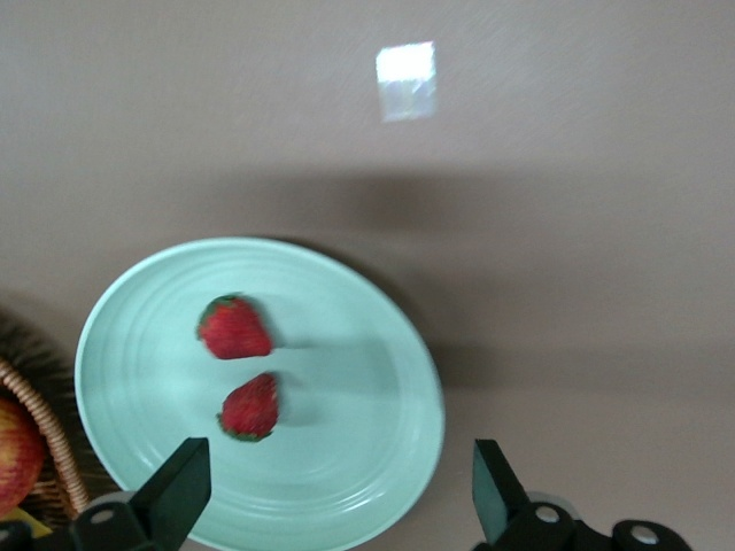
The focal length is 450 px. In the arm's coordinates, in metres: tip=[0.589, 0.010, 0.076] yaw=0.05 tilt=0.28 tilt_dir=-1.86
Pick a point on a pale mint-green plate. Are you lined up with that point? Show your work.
Pale mint-green plate: pixel (348, 458)
Going straight down, the gripper lands at: (364, 349)
Offset right in the image ≈ -0.011 m
Offset up in the image ≈ -0.071 m
Image right, in the arm's axes = (cos(yaw), sin(yaw)) = (cos(0.05), sin(0.05)) = (0.999, 0.050)
Image up, in the arm's axes = (-sin(yaw), cos(yaw)) = (-0.050, 0.999)
Move = offset right · image right + offset up · image up = -0.011 · (0.999, 0.050) + (-0.071) · (-0.050, 0.999) = (-0.007, -0.071) m
New position = tip + move = (0.589, 0.010) + (-0.007, -0.071) = (0.582, -0.061) m
Length of the move = √((-0.007)² + (-0.071)²) = 0.071 m
Lined up (within 0.02 m)? 0.071 ≥ 0.02, so no
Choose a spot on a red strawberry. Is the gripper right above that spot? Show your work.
Red strawberry: pixel (231, 330)
Going straight down, the gripper lands at: (364, 349)
Offset right in the image ≈ -0.065 m
Offset up in the image ≈ 0.016 m
Image right, in the arm's axes = (cos(yaw), sin(yaw)) = (cos(0.05), sin(0.05)) = (0.999, 0.050)
Image up, in the arm's axes = (-sin(yaw), cos(yaw)) = (-0.050, 0.999)
Move = offset right · image right + offset up · image up = -0.065 · (0.999, 0.050) + 0.016 · (-0.050, 0.999) = (-0.066, 0.013) m
New position = tip + move = (0.589, 0.010) + (-0.066, 0.013) = (0.523, 0.023) m
Length of the move = √((-0.066)² + 0.013²) = 0.067 m
Lined up (within 0.02 m)? 0.067 ≥ 0.02, so no
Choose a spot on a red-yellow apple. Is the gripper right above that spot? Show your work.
Red-yellow apple: pixel (21, 442)
Going straight down, the gripper lands at: (364, 349)
Offset right in the image ≈ -0.181 m
Offset up in the image ≈ -0.043 m
Image right, in the arm's axes = (cos(yaw), sin(yaw)) = (cos(0.05), sin(0.05)) = (0.999, 0.050)
Image up, in the arm's axes = (-sin(yaw), cos(yaw)) = (-0.050, 0.999)
Move = offset right · image right + offset up · image up = -0.181 · (0.999, 0.050) + (-0.043) · (-0.050, 0.999) = (-0.179, -0.052) m
New position = tip + move = (0.589, 0.010) + (-0.179, -0.052) = (0.410, -0.042) m
Length of the move = √((-0.179)² + (-0.052)²) = 0.186 m
Lined up (within 0.02 m)? 0.186 ≥ 0.02, so no
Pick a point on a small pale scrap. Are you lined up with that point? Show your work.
Small pale scrap: pixel (407, 69)
Going straight down, the gripper lands at: (364, 349)
Offset right in the image ≈ 0.021 m
Offset up in the image ≈ 0.135 m
Image right, in the arm's axes = (cos(yaw), sin(yaw)) = (cos(0.05), sin(0.05)) = (0.999, 0.050)
Image up, in the arm's axes = (-sin(yaw), cos(yaw)) = (-0.050, 0.999)
Move = offset right · image right + offset up · image up = 0.021 · (0.999, 0.050) + 0.135 · (-0.050, 0.999) = (0.014, 0.136) m
New position = tip + move = (0.589, 0.010) + (0.014, 0.136) = (0.603, 0.146) m
Length of the move = √(0.014² + 0.136²) = 0.137 m
Lined up (within 0.02 m)? 0.137 ≥ 0.02, so no
